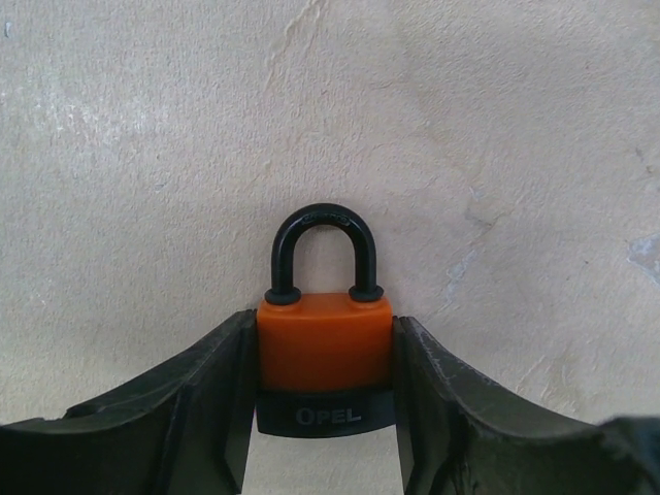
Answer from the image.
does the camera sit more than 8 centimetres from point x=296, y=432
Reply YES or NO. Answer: YES.
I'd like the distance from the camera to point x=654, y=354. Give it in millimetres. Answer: 170
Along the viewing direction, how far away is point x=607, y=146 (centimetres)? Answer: 14.5
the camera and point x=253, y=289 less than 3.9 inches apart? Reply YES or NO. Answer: NO.
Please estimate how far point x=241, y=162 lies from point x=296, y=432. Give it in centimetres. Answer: 8.6
